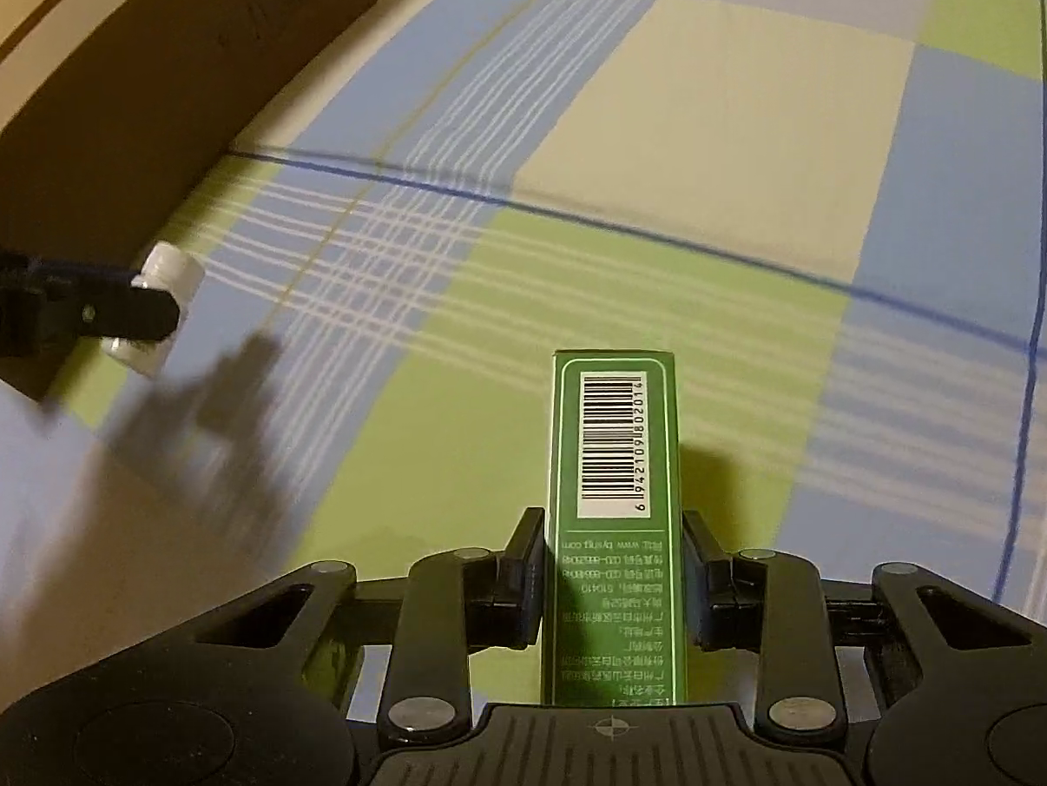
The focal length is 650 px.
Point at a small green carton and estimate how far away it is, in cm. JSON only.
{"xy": [615, 610], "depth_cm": 11.5}
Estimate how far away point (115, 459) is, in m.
0.229
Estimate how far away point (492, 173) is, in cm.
27.2
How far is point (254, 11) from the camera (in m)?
0.289
